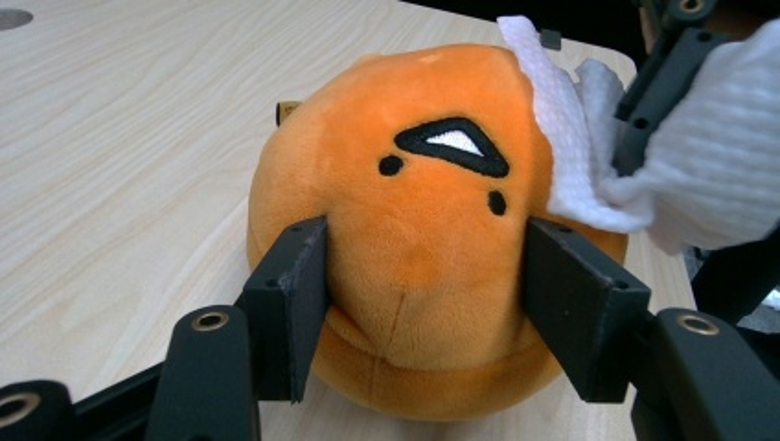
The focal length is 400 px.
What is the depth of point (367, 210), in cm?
9.0
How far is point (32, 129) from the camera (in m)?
0.228
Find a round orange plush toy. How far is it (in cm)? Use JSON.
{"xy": [411, 155], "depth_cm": 9.0}
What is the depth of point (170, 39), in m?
0.322
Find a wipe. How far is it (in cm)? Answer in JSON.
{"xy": [699, 197], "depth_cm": 8.9}
